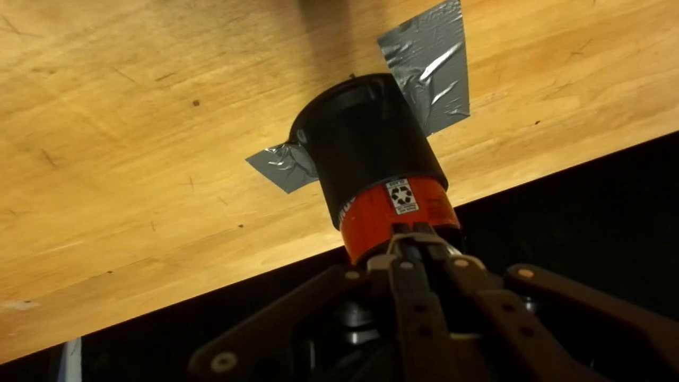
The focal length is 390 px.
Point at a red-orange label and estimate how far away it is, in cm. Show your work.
Location: (379, 215)
Endpoints: (341, 231), (446, 197)
Size in the image = √((446 − 341)² + (231 − 197)²) = 110 px
True size ≈ 6.3 cm
Distance from the camera = focal length × true size ÷ size in the image = 390 × 6.3 ÷ 110 = 22.3 cm
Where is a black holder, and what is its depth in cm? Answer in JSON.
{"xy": [366, 138], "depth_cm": 23.1}
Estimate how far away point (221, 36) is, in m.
0.189
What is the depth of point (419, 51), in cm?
23.8
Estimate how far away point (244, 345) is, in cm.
9.0
